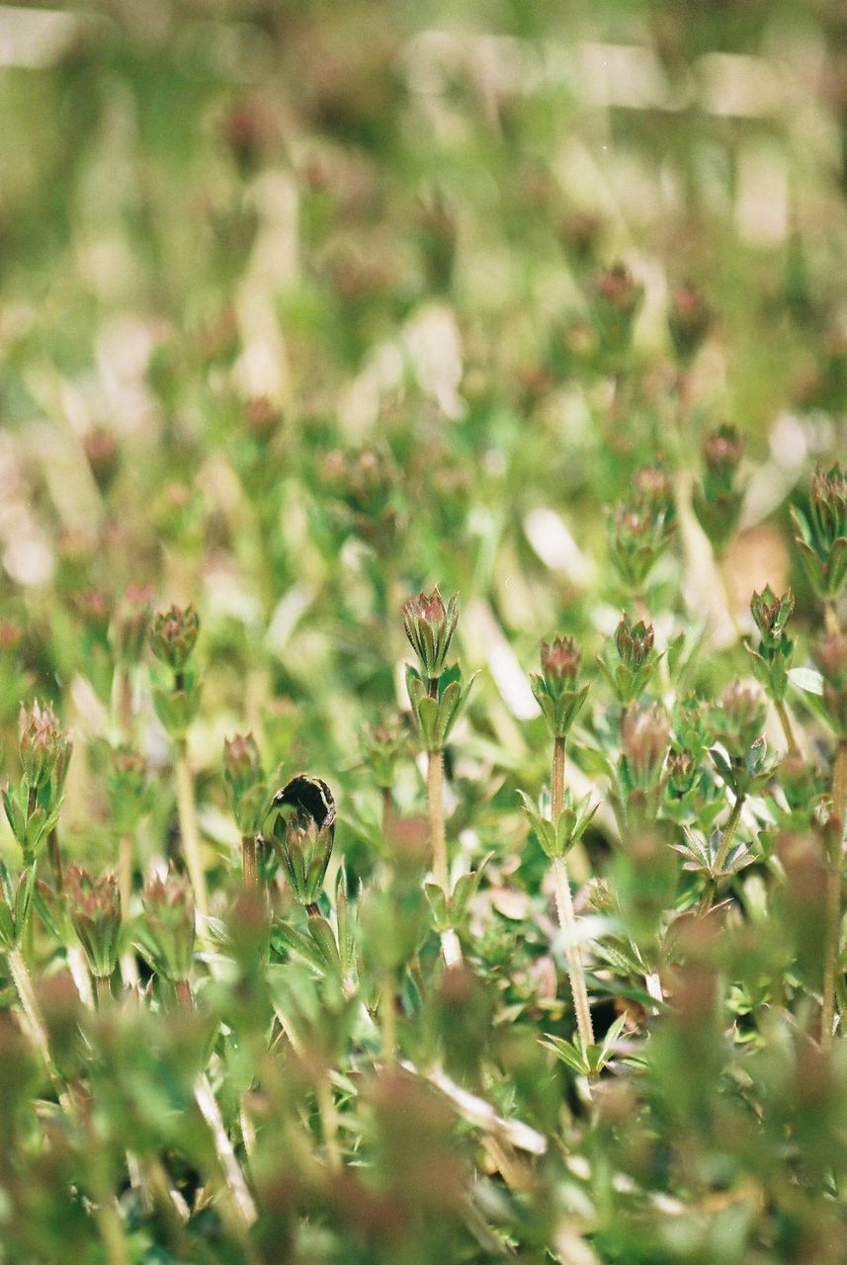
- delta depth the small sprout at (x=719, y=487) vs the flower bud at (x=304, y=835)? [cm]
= 4.1
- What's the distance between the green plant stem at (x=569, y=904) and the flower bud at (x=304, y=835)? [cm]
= 3.4
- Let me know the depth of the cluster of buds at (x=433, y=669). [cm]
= 24.1
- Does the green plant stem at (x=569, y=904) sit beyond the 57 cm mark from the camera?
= No
